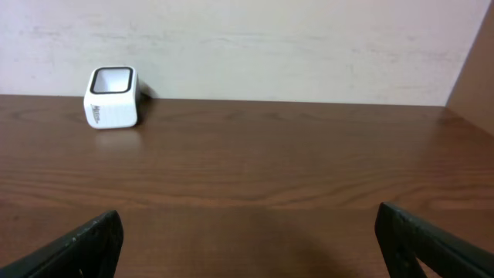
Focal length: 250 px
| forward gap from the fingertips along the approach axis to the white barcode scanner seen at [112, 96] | 36.8 centimetres |
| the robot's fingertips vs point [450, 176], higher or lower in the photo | lower |
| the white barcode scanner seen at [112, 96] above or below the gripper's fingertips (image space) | above |
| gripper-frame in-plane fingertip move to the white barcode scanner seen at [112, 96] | left by 24.2 centimetres, down by 4.7 centimetres |
